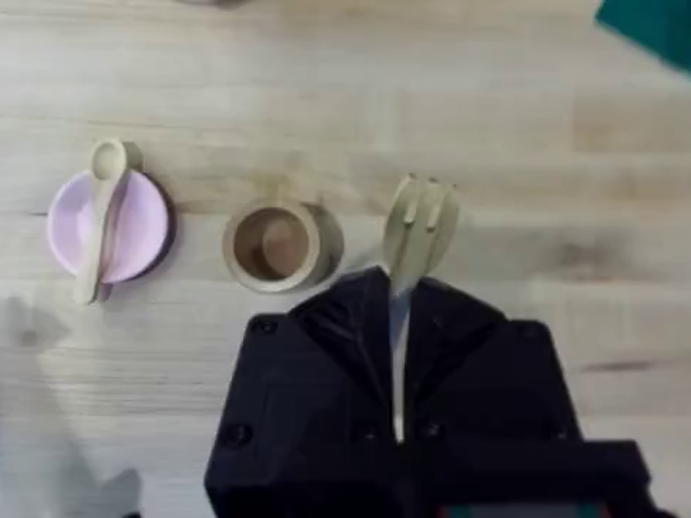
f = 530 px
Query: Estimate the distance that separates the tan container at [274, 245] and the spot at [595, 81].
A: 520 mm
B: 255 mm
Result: B
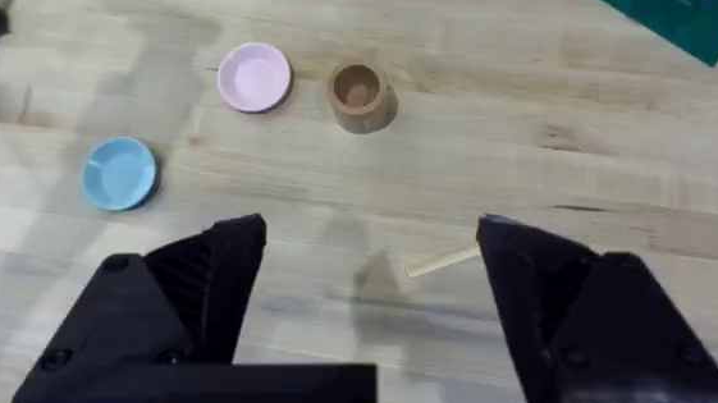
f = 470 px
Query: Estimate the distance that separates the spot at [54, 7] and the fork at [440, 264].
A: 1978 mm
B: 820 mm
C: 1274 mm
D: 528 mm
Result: D
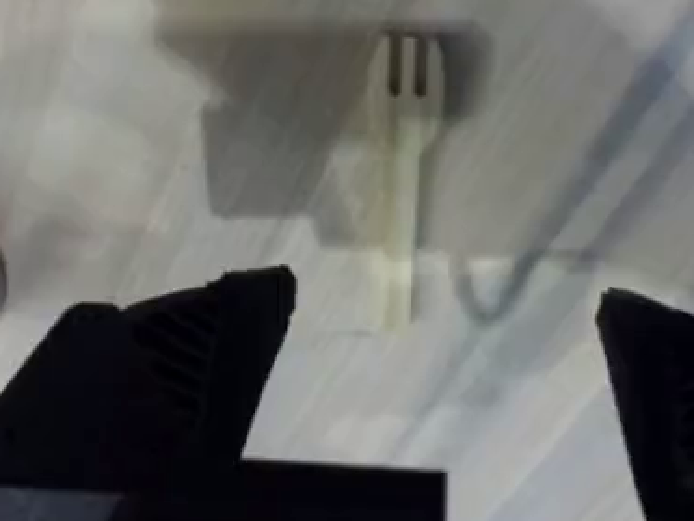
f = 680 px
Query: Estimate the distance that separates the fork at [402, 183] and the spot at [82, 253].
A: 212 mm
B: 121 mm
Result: B
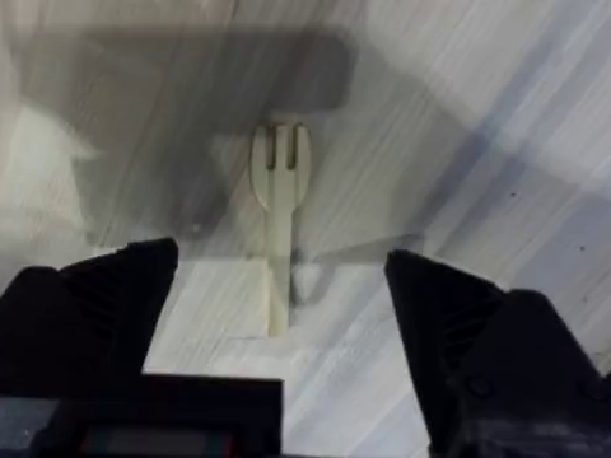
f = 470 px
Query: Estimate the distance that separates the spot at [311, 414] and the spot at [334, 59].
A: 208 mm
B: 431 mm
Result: A
